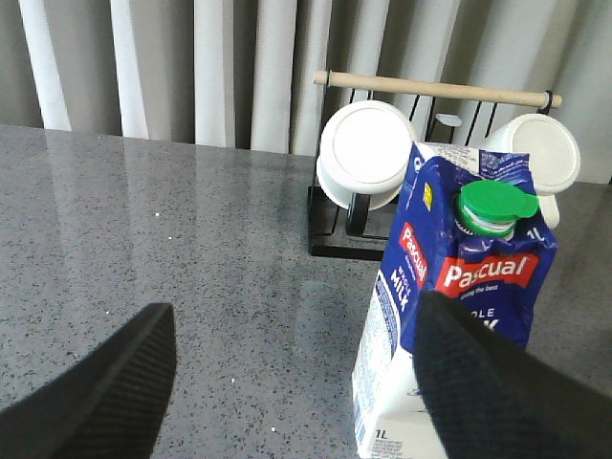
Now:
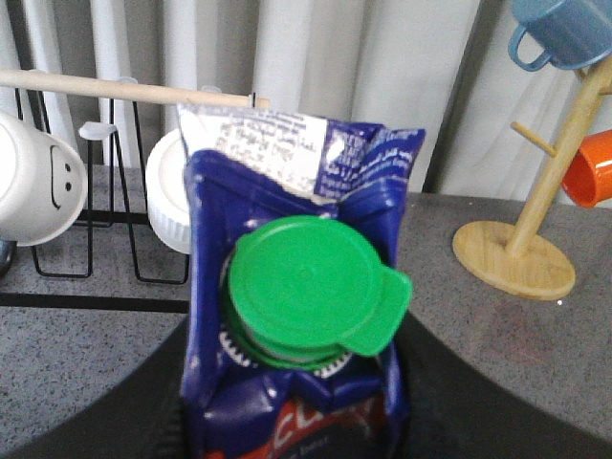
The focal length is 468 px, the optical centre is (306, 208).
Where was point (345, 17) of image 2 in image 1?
[548, 31]
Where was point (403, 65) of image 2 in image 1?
[588, 71]
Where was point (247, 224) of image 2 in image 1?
moved
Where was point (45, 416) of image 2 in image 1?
hidden
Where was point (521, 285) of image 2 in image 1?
out of view
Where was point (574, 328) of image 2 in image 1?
out of view
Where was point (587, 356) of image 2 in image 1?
out of view
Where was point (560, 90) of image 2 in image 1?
out of view
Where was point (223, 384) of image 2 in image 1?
on the gripper
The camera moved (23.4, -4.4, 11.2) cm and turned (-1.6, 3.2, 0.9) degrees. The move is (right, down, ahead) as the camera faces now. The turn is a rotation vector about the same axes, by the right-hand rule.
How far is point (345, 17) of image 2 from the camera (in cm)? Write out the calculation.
Same point in image 1: (548, 31)
Lens distortion: small
With the camera's turn undone = (548, 31) rotated by (1.6, -3.2, -0.9) degrees = (515, 17)
Disparity in x = 515 - 345 = 170 px
Pixels from centre = 515 - 306 = 209 px
Depth = (focal length * move right - pixels from centre * move ahead) / disparity = (468 * 23.4 - 209 * 11.2) / 170 = (10951.2 - 2340.8) / 170 = 8610.4 / 170 = 50.6 cm
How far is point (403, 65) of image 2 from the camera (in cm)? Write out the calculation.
Same point in image 1: (588, 71)
Lens distortion: small
With the camera's turn undone = (588, 71) rotated by (1.6, -3.2, -0.9) degrees = (554, 57)
Disparity in x = 554 - 403 = 151 px
Pixels from centre = 554 - 306 = 248 px
Depth = (focal length * move right - pixels from centre * move ahead) / disparity = (468 * 23.4 - 248 * 11.2) / 151 = (10951.2 - 2777.6) / 151 = 8173.6 / 151 = 54.1 cm
